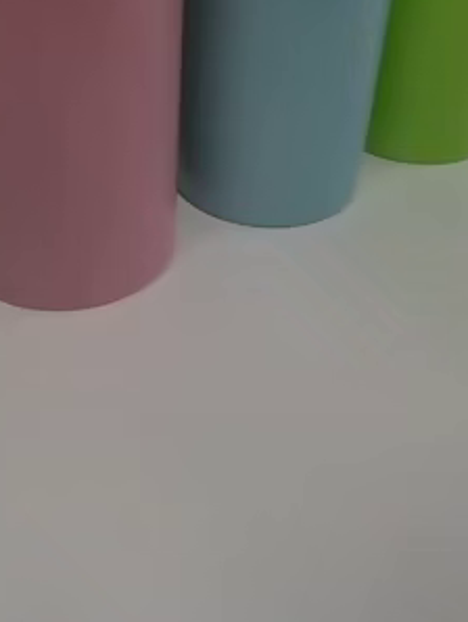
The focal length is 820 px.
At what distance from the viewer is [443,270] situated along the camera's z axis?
58.4cm

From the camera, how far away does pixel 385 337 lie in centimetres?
53.0

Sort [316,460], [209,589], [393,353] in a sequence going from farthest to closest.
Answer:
[393,353]
[316,460]
[209,589]

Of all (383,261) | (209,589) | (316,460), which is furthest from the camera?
(383,261)

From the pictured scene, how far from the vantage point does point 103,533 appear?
1.355ft

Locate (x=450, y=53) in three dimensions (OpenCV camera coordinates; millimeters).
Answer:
(169, -202, 627)

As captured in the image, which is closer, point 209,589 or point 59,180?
point 209,589

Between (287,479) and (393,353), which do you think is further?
(393,353)

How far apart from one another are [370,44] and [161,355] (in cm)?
25.5

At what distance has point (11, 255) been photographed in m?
0.512

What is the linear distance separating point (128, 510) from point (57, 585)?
5.1cm

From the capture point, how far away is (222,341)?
1.715 feet

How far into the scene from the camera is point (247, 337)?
527 millimetres

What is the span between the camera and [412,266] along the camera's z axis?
1.928 ft

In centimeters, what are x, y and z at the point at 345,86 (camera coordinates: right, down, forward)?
(7.7, -15.5, 55.6)

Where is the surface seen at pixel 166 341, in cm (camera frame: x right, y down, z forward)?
(-4.3, 1.8, 52.1)

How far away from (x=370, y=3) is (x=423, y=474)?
299 millimetres

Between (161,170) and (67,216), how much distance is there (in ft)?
0.224

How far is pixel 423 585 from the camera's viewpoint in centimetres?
39.3

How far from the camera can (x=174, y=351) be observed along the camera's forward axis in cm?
51.5

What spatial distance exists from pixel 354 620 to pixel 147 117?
11.33 inches

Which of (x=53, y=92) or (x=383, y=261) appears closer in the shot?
(x=53, y=92)

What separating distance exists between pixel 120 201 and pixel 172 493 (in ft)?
0.580
